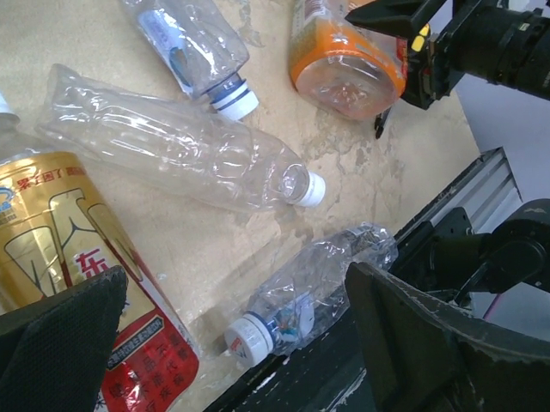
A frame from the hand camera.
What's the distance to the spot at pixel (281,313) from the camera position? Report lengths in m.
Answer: Approximately 0.254 m.
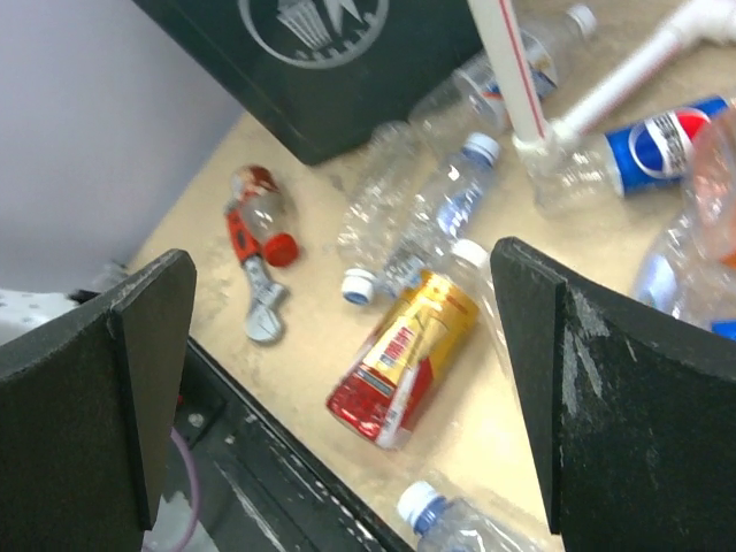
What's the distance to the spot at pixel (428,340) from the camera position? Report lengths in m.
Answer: Approximately 0.398 m.
